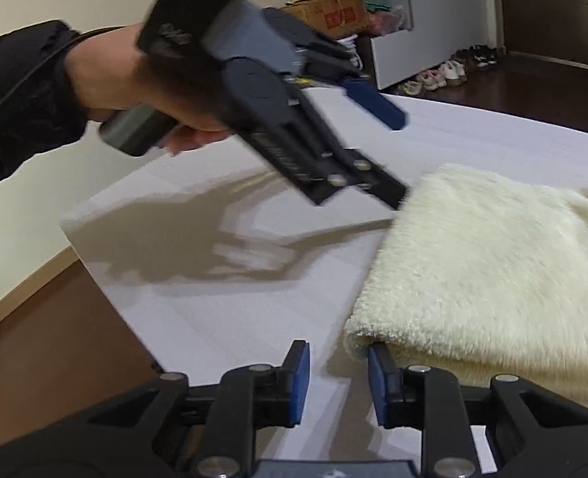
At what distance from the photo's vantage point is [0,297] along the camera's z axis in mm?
1458

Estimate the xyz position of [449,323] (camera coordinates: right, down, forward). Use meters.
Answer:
(0.063, 0.034, 0.153)

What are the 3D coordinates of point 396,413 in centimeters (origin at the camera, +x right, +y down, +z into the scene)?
(2.4, 4.3, 9.0)

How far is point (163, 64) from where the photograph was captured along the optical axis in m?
0.198

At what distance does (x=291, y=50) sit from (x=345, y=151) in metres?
0.074

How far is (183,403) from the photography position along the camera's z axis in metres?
0.082

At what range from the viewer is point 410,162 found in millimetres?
324

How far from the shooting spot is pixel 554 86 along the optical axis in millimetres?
2122

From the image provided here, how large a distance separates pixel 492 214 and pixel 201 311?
17.6 centimetres

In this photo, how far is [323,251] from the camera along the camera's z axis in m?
0.253

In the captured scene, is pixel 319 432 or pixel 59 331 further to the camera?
pixel 59 331

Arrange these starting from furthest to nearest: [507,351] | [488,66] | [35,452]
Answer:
1. [488,66]
2. [507,351]
3. [35,452]

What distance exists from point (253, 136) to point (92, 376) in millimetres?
1225

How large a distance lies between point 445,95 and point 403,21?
53.5 cm

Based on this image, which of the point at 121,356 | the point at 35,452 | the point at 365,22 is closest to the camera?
the point at 35,452

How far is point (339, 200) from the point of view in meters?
0.298

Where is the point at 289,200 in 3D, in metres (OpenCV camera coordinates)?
(-0.004, -0.030, 0.316)

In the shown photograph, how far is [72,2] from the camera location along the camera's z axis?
4.106ft

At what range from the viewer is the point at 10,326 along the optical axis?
1.446 meters

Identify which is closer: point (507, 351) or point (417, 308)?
point (507, 351)

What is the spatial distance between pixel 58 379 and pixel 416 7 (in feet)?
8.676

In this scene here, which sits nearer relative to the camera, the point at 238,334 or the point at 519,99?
the point at 238,334

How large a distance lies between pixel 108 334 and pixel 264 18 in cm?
129.7
